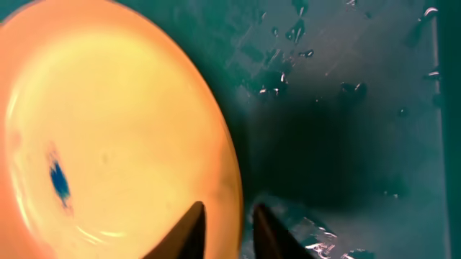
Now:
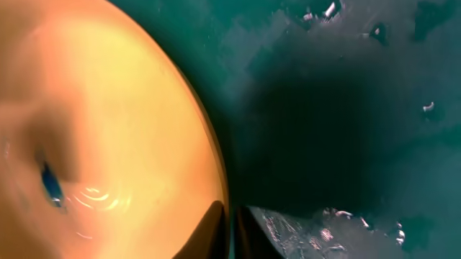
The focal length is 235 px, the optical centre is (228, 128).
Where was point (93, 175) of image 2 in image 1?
[89, 221]
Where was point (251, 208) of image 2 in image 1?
on the gripper
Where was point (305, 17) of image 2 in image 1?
[261, 91]
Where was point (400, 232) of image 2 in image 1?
out of view
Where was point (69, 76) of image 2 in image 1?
[70, 134]
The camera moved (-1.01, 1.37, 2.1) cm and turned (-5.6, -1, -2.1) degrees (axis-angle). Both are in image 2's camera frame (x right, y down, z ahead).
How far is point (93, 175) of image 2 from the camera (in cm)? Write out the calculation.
Same point in image 1: (89, 221)
Lens distortion: small
With the camera's turn undone = (89, 221) rotated by (5.6, 1, 2.1) degrees = (96, 190)
Parallax in y = 190 - 175 = 15 px
Pixels from centre = 190 - 128 = 62 px
Depth = (focal length * move down - pixels from centre * move ahead) / parallax = (235 * 1.37 - 62 * 2.1) / 15 = (321.95 - 130.2) / 15 = 191.75 / 15 = 12.8 cm
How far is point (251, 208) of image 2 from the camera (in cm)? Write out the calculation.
Same point in image 1: it moves with the camera, so can't triangulate
Depth by eye: about 10.6 cm
